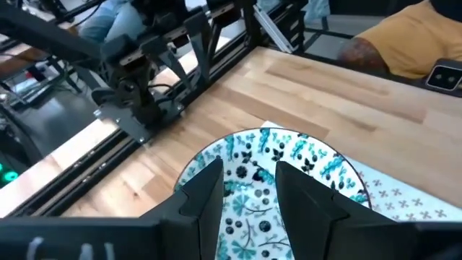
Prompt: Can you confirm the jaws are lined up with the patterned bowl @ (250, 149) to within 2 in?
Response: yep

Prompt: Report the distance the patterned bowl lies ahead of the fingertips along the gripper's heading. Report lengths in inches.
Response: ~3.0 in

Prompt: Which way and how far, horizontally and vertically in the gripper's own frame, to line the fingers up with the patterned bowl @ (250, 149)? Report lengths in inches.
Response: 0.2 in right and 0.9 in down

